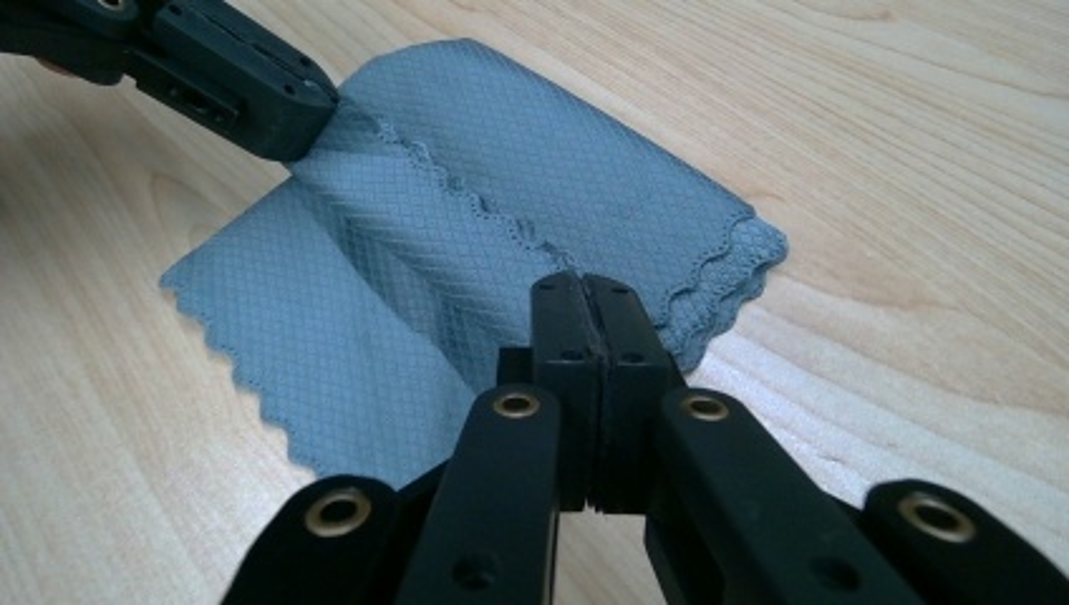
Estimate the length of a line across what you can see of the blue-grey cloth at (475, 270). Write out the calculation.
True size ≈ 12.7 cm
Opposite edges: (297, 460), (616, 123)
Apparent size = √((616 - 297)² + (460 - 123)²) = 464 px
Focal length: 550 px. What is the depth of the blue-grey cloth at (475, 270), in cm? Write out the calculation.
Distance from the camera = focal length × true size / apparent size = 550 × 12.7 / 464 = 15.1 cm
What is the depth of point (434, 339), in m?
0.131
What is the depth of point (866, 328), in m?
0.140
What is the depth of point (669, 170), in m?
0.158
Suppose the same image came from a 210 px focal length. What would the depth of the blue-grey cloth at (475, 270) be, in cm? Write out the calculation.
Distance from the camera = focal length × true size / apparent size = 210 × 12.7 / 464 = 5.7 cm
